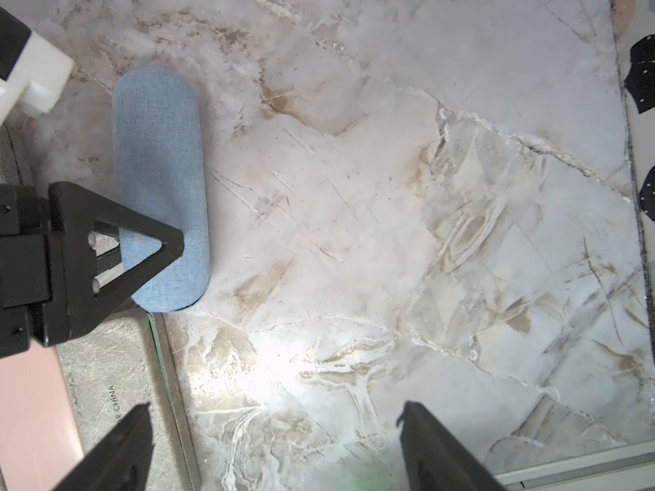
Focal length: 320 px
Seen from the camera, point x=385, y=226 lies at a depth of 27.7 centimeters.
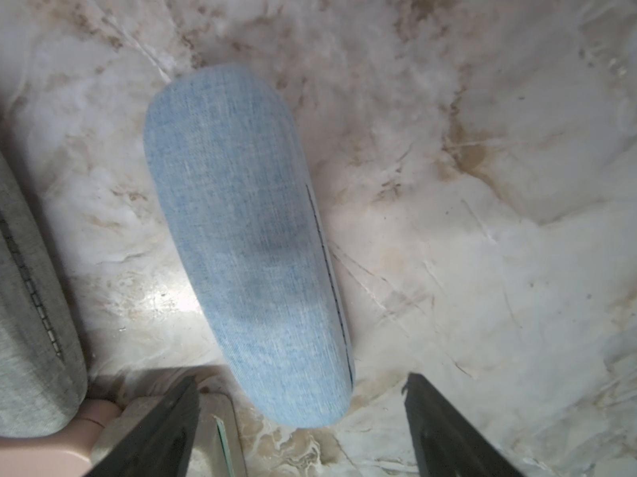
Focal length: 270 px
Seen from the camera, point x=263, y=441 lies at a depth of 18.6 centimeters.
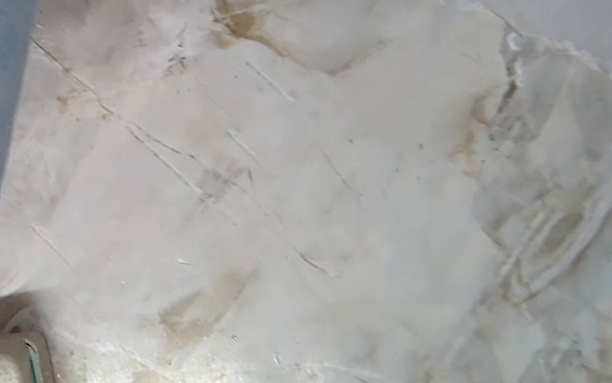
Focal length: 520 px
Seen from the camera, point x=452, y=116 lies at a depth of 29.1 centimeters.
